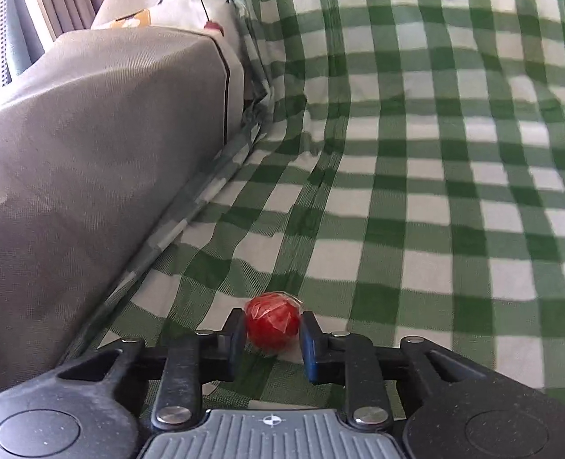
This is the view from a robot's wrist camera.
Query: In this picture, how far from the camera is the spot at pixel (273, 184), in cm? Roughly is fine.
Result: 29 centimeters
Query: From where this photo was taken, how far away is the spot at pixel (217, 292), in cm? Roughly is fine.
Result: 22 centimeters
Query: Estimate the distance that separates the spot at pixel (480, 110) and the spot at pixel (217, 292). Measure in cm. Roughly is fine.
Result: 31 centimeters
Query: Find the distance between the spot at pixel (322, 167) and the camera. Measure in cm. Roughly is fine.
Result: 30 centimeters
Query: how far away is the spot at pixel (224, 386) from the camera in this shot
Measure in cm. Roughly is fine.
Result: 17 centimeters
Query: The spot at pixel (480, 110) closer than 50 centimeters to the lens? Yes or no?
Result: Yes
